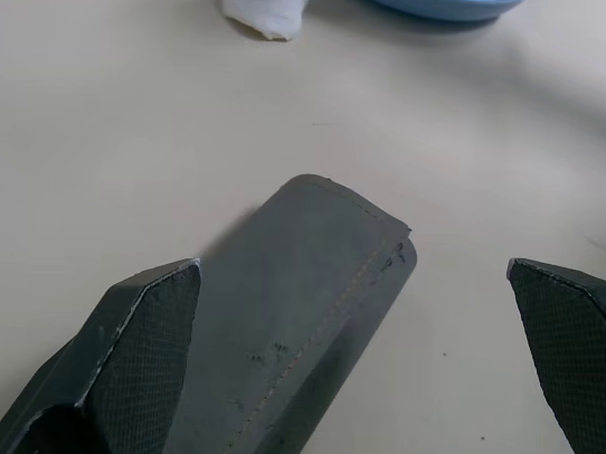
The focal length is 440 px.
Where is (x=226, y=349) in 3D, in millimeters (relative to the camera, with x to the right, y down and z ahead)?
(-18, 29, 105)

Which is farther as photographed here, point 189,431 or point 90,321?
point 189,431

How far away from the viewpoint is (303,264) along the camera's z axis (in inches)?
4.92

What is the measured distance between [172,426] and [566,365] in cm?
7.7

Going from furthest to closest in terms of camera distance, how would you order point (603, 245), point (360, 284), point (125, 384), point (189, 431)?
point (603, 245), point (360, 284), point (189, 431), point (125, 384)

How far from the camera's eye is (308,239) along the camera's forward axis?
0.429ft

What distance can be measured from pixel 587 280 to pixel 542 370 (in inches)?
0.89

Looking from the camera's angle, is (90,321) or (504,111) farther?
(504,111)

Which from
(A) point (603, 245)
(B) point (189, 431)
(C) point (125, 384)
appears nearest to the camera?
(C) point (125, 384)

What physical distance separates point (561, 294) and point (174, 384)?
78 millimetres

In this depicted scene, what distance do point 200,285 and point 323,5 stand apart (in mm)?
227

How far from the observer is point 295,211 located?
0.139 meters

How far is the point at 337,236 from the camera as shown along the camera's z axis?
133 millimetres

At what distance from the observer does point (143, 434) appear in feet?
0.232

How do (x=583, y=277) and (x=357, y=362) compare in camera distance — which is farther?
(x=357, y=362)

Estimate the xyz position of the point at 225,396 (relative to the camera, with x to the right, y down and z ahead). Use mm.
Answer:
(-17, 38, 97)

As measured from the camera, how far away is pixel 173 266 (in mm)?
96

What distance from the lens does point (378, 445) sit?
123 mm

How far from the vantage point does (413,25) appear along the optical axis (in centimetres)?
27.7

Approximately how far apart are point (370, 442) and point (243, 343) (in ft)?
0.164

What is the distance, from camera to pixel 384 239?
134 millimetres

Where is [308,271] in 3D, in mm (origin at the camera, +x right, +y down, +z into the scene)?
(1, 12, 124)
